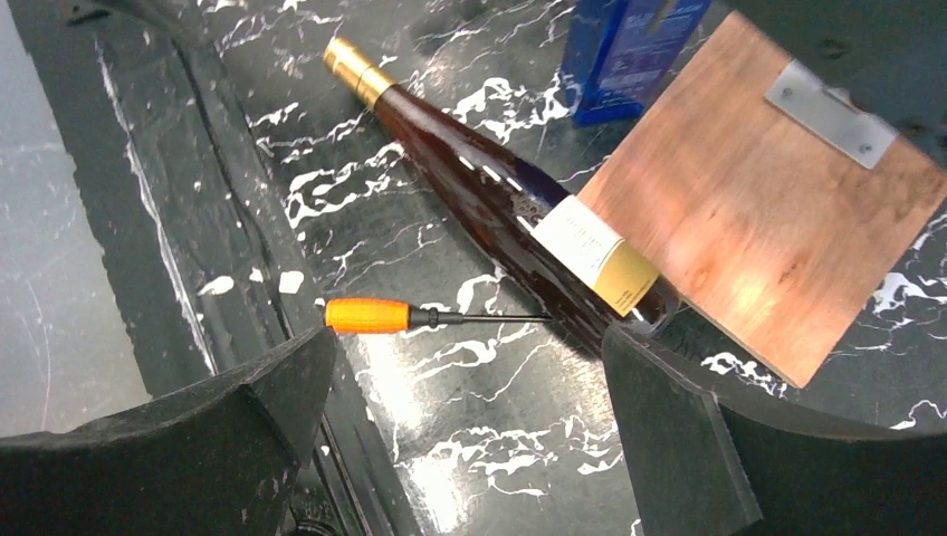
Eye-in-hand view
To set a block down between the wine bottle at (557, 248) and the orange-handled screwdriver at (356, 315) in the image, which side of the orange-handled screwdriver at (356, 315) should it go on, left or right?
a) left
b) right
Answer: b) right
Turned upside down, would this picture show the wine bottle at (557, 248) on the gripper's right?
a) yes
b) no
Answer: b) no
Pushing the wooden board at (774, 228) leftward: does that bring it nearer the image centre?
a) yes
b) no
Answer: a) yes
